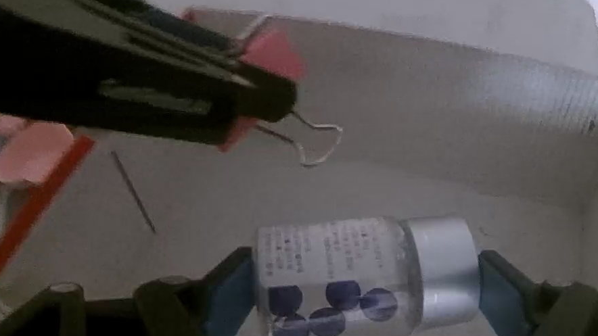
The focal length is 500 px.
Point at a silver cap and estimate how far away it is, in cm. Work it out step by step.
Pixel: (446, 248)
Opposite edges: (437, 217), (454, 323)
Apparent size = sqrt((454 - 437)^2 + (323 - 217)^2) = 107 px
True size ≈ 2.9 cm
Distance = focal length * true size / apparent size = 500 * 2.9 / 107 = 13.6 cm
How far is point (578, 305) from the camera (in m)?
0.085
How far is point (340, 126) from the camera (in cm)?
32.6
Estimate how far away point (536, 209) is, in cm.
31.4
